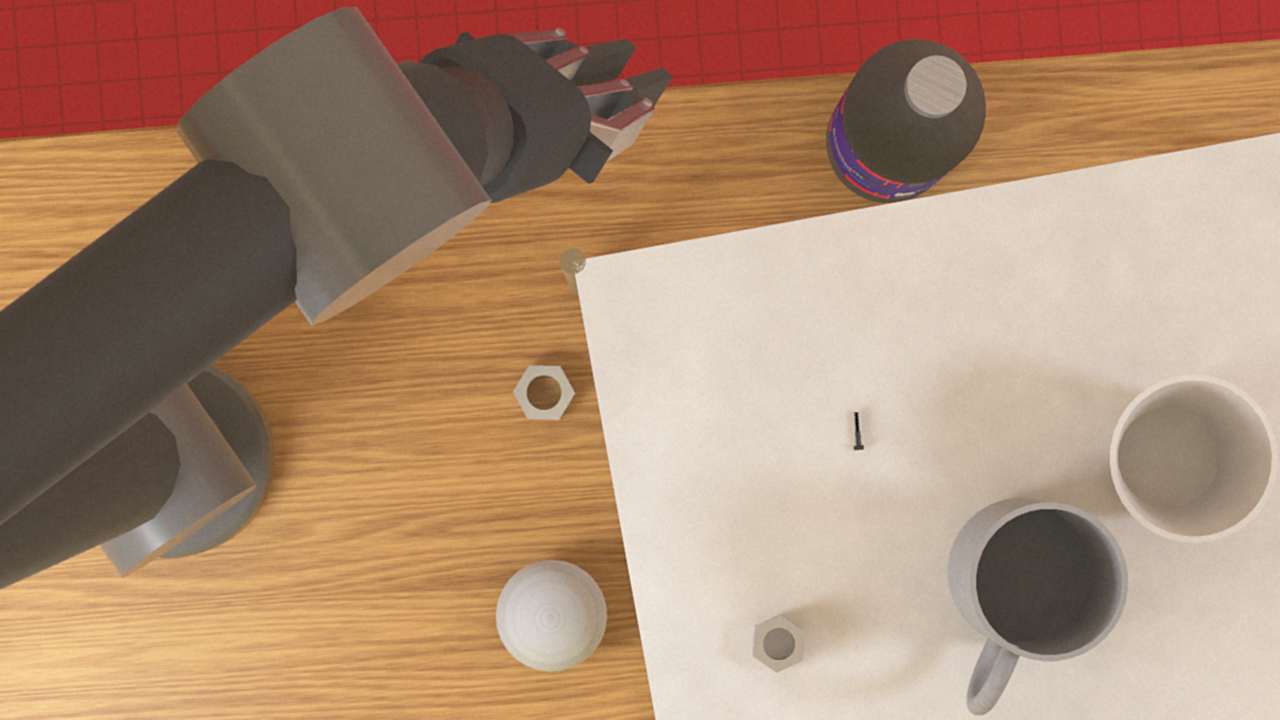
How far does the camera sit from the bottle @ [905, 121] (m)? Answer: 1.65
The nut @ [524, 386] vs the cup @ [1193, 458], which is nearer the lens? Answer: cup
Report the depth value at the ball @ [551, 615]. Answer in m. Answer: 1.81
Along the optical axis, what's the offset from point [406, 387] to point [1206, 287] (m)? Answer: -0.27
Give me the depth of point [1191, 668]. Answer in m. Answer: 1.61
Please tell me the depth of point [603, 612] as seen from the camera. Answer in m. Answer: 1.83
